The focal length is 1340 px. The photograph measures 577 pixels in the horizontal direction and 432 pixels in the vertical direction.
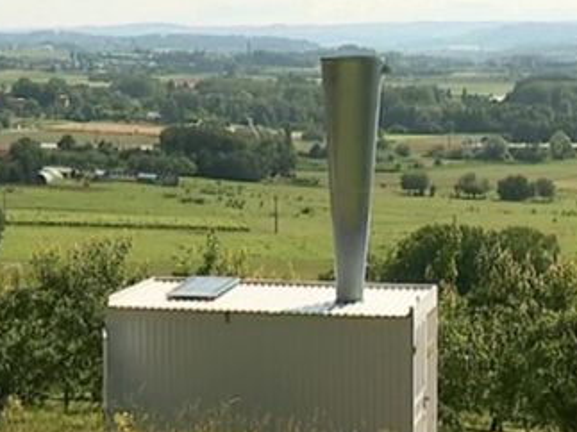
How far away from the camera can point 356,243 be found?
1308cm

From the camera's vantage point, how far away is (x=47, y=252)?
2748 cm

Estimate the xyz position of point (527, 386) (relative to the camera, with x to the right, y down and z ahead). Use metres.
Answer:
(3.50, 2.50, 19.77)

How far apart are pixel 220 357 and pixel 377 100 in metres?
2.92

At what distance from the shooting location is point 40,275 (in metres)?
23.8

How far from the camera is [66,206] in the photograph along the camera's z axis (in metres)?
61.5

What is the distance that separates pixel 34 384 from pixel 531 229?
32940mm

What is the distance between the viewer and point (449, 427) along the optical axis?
2208 centimetres

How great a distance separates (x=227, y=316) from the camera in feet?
40.8

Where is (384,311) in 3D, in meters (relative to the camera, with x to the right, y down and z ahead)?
(0.88, 0.88, 12.36)

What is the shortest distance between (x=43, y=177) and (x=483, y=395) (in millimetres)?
51802

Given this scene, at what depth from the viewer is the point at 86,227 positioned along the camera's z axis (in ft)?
178

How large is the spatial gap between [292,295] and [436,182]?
61643 mm

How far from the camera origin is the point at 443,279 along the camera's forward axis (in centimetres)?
3569

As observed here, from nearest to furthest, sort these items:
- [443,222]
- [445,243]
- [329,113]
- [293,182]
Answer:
[329,113]
[445,243]
[443,222]
[293,182]

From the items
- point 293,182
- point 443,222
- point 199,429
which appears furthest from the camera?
point 293,182

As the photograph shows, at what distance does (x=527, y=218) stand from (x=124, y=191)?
791 inches

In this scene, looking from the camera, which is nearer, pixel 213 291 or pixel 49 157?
pixel 213 291

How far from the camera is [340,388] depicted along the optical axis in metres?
12.3

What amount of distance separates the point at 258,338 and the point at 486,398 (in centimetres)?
1030

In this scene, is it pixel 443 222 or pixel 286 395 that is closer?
pixel 286 395

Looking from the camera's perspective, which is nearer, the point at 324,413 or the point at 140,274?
the point at 324,413

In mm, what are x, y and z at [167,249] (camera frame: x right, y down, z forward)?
(-4189, 1140, 46228)
